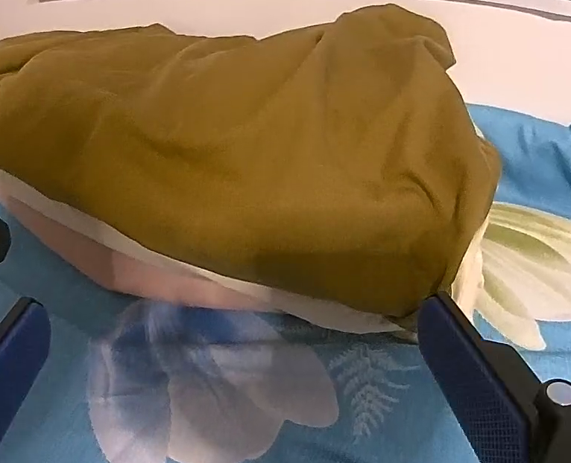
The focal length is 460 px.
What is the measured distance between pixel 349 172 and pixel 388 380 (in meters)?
0.105

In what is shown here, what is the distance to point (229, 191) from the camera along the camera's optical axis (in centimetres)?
19.9

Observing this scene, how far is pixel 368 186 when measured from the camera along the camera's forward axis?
191 millimetres

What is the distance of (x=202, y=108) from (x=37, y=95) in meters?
0.119

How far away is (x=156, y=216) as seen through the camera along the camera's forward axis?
0.691 feet

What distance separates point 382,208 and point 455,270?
4.2 centimetres

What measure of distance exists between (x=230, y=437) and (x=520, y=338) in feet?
0.531

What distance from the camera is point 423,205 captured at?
18.7cm

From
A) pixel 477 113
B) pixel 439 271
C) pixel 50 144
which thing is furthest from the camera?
pixel 477 113

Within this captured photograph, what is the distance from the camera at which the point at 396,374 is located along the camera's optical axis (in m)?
0.221

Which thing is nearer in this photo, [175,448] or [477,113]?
[175,448]

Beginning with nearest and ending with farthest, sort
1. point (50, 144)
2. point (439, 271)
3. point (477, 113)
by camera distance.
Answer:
point (439, 271) < point (50, 144) < point (477, 113)

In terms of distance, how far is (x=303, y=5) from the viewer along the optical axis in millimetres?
361

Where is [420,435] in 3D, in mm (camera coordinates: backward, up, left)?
(-193, -95, -64)

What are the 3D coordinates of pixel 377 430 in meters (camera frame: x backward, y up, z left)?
(-0.198, -0.093, -0.044)

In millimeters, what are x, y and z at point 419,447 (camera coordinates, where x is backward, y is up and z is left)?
(-188, -99, -62)

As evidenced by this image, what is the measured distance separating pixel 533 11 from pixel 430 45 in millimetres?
105

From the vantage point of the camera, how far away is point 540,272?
26.6 cm

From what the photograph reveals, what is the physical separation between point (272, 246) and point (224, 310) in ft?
0.256

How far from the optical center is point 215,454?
0.633 feet

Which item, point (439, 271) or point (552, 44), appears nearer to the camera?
point (439, 271)

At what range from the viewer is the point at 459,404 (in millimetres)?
93
